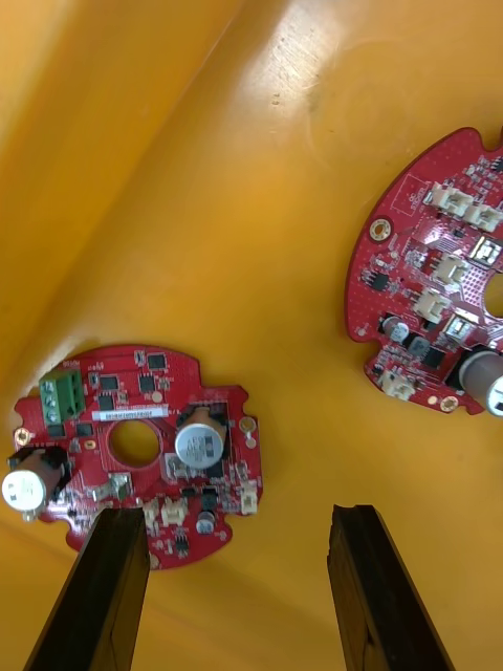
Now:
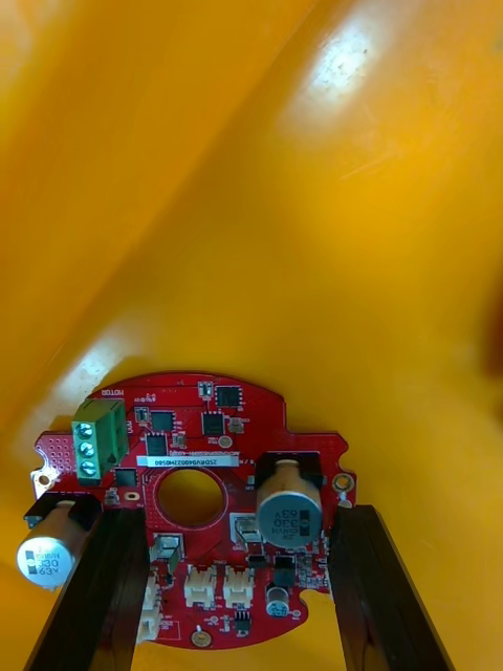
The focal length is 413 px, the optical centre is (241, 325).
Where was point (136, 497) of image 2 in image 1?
[93, 445]
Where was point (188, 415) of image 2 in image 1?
[128, 378]
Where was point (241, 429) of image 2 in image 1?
[168, 386]
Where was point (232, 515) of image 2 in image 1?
[166, 455]
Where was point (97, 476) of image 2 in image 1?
[59, 422]
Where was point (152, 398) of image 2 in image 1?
[101, 366]
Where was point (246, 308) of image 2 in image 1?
[164, 295]
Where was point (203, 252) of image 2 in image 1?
[130, 255]
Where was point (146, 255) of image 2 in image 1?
[89, 259]
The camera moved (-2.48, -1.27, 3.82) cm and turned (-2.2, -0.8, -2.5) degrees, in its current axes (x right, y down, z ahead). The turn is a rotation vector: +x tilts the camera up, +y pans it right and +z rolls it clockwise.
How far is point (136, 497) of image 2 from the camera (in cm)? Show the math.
Match in image 1: (93, 445)
Lens distortion: small
Corrected for the turn = (93, 445) rotated by (2.2, 0.8, 2.5) degrees = (96, 421)
Parallax in y = 421 - 497 = -76 px
Pixels from centre = 421 - 325 = 96 px
Depth = (focal length × move down - pixels from centre × move ahead) / parallax = (413 × (-1.27) - 96 × 3.82) / (-76) = (-524.51 - 366.72) / (-76) = -891.23 / (-76) = 11.7 cm
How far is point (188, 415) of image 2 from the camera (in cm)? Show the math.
Match in image 1: (128, 378)
Lens distortion: small
Corrected for the turn = (128, 378) rotated by (2.2, 0.8, 2.5) degrees = (133, 357)
Parallax in y = 357 - 415 = -58 px
Pixels from centre = 357 - 325 = 32 px
Depth = (focal length × move down - pixels from centre × move ahead) / parallax = (413 × (-1.27) - 32 × 3.82) / (-58) = (-524.51 - 122.24) / (-58) = -646.75 / (-58) = 11.2 cm
